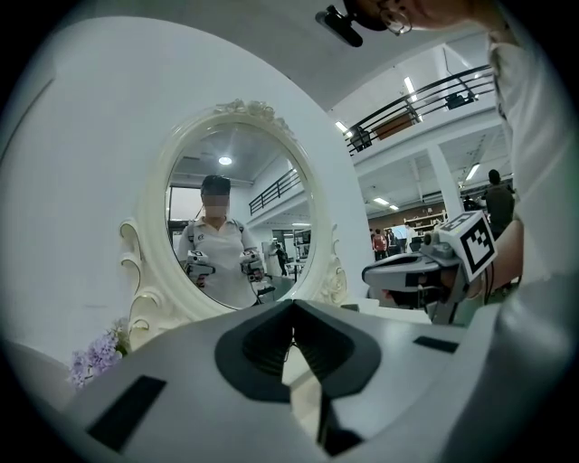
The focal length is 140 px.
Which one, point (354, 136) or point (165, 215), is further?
point (354, 136)

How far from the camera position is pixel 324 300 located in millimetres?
420

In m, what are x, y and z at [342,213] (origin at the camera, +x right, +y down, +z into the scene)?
(0.241, -0.086, 0.602)

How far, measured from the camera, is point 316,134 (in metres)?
0.607

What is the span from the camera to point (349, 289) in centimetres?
53.3

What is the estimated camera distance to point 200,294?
0.220 meters

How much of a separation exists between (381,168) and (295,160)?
8.469 ft

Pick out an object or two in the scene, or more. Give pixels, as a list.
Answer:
- oval mirror [240, 218]

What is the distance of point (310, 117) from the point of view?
626 mm

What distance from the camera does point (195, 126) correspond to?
0.239 meters

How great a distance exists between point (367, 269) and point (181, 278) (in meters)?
0.312

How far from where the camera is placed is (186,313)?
18.7 cm

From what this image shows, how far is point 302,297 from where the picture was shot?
0.356 meters

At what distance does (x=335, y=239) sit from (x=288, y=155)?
0.364 metres

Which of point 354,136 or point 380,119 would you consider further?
point 354,136

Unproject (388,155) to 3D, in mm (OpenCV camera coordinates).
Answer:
(1755, -1366, 1932)

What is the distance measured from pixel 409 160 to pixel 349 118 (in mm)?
2544

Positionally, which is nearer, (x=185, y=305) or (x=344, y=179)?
(x=185, y=305)
